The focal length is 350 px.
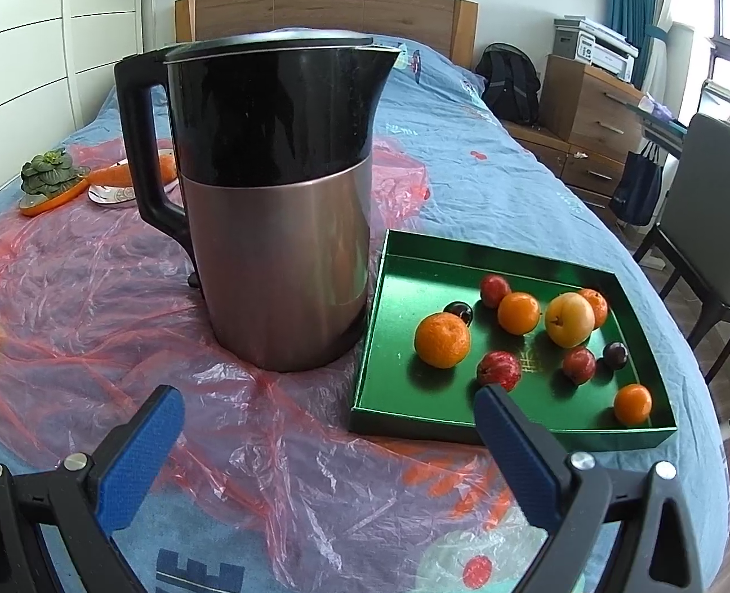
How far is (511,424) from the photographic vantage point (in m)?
0.087

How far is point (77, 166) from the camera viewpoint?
0.495 m

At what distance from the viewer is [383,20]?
1283 millimetres

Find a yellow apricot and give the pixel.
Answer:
(570, 318)

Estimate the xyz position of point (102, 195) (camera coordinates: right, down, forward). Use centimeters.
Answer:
(-41.9, -16.2, 42.2)

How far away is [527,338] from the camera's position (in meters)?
0.310

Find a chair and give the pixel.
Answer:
[717,224]

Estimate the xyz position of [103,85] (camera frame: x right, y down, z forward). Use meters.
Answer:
(-1.250, -1.041, 1.092)

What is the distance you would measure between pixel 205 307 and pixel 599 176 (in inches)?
73.91

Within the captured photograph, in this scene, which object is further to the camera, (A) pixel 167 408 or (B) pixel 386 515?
(B) pixel 386 515

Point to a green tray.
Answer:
(458, 417)

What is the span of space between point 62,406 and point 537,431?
1.055 ft

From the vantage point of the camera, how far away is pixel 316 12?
125.2 cm

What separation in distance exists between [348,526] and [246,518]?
0.063m

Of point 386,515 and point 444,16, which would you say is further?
point 444,16

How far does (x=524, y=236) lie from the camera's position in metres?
0.442

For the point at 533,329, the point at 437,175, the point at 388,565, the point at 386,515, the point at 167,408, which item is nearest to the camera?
the point at 167,408

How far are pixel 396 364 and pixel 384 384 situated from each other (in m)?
0.023

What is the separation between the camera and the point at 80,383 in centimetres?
21.4

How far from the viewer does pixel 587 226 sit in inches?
19.94
